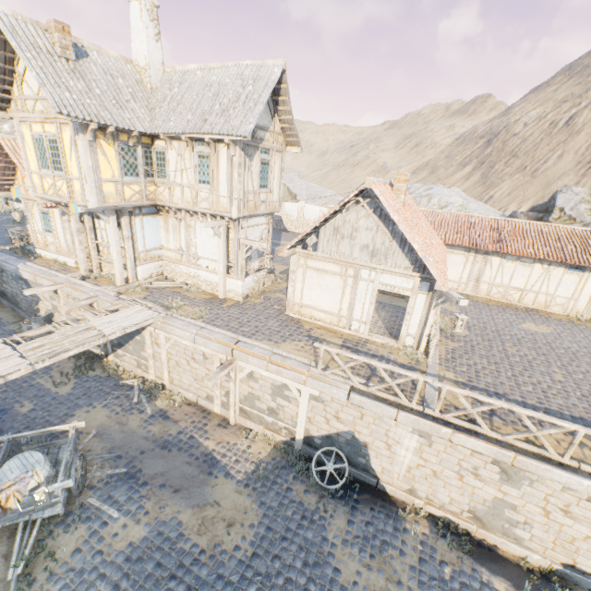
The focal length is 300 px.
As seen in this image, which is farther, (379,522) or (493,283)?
(493,283)

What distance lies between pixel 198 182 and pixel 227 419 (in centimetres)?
1002

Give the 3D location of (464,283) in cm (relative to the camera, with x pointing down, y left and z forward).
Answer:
(-71, -1048, 1828)

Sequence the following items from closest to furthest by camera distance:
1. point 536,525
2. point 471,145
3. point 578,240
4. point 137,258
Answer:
1. point 536,525
2. point 137,258
3. point 578,240
4. point 471,145

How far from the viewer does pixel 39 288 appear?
13.4 metres

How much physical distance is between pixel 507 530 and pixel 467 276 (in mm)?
13374

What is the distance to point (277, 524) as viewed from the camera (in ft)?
27.6

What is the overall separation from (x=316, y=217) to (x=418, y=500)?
1043 inches

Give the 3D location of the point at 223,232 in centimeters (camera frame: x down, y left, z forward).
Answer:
(-283, 324, 1323)

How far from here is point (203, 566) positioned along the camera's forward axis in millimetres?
7395

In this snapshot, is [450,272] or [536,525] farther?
[450,272]

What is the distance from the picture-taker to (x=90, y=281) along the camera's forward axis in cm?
1496

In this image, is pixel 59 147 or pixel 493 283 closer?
pixel 59 147

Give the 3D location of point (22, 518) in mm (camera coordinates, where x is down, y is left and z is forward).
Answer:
(5637, 6897, 7469)

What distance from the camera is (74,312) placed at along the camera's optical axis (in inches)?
575

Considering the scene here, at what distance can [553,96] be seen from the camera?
60.1 m

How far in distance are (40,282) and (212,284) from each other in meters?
8.72

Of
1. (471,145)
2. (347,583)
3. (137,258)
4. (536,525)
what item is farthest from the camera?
(471,145)

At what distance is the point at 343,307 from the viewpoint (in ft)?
40.0

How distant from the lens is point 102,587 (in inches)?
270

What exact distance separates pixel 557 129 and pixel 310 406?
66.0m

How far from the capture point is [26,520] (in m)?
7.96

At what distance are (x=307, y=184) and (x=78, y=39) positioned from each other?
92.4 ft
